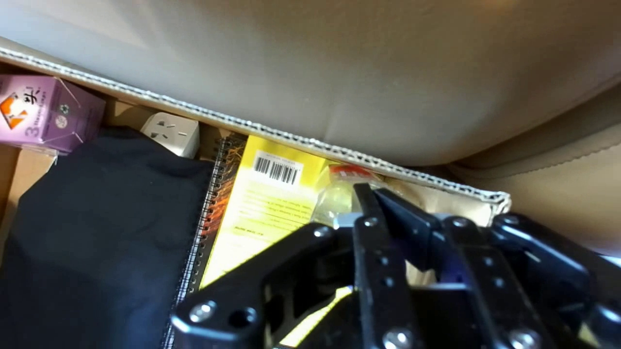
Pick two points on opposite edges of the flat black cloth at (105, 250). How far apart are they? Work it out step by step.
Actual size: about 17.4 cm
Endpoints: (13, 223), (182, 273)
Apparent size = sqrt((182 - 13)^2 + (273 - 223)^2) = 176 px
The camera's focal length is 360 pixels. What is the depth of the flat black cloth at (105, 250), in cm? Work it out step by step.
Distance from the camera = focal length * actual size / apparent size = 360 * 17.4 / 176 = 35.6 cm
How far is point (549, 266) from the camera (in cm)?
10.3
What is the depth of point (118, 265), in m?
0.346
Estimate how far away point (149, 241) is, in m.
0.346
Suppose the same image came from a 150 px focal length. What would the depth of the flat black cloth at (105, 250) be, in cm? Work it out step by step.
Distance from the camera = focal length * actual size / apparent size = 150 * 17.4 / 176 = 14.8 cm
